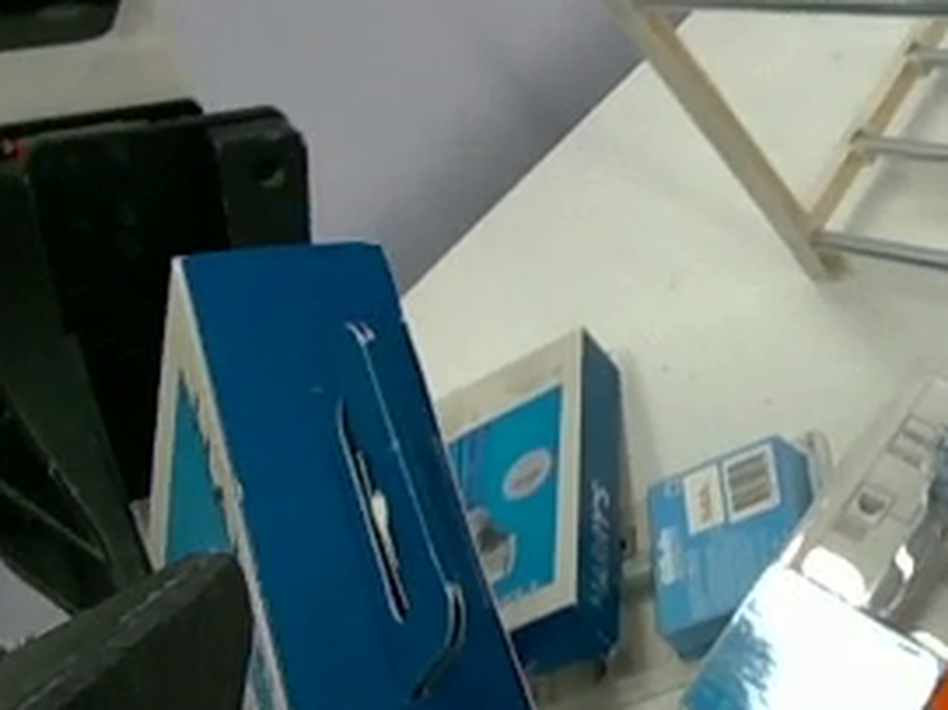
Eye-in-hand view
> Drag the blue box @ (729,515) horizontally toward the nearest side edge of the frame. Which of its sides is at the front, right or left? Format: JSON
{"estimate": "right"}
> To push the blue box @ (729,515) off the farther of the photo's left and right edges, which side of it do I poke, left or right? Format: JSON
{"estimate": "right"}
